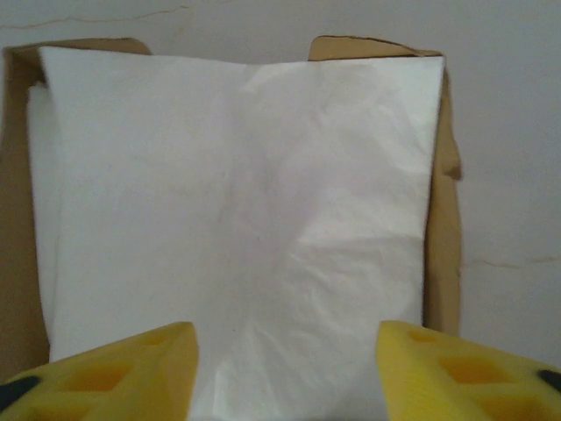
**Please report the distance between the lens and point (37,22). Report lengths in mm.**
Approximately 211 mm

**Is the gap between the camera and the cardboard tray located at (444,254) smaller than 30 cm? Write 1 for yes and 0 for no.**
1

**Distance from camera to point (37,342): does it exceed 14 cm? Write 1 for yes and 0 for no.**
1

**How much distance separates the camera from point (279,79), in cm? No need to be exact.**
Approximately 18 cm

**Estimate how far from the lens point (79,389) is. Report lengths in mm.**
Approximately 63 mm

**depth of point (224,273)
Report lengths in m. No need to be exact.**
Approximately 0.19 m

